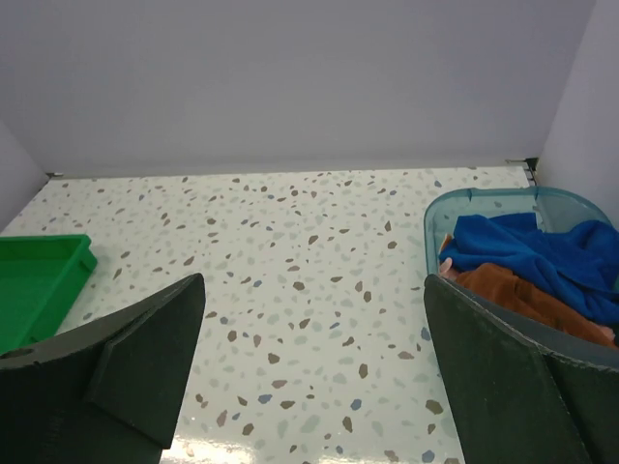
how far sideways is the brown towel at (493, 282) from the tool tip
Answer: Roughly 202 mm to the right.
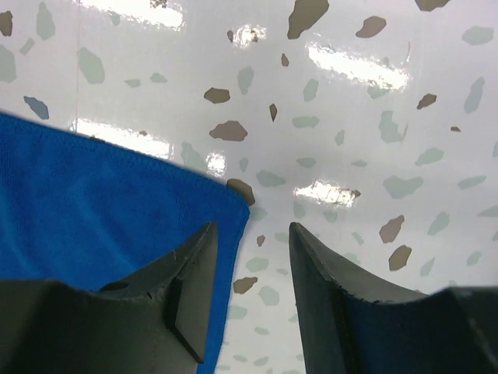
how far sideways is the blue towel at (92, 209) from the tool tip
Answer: Roughly 104 mm to the left.
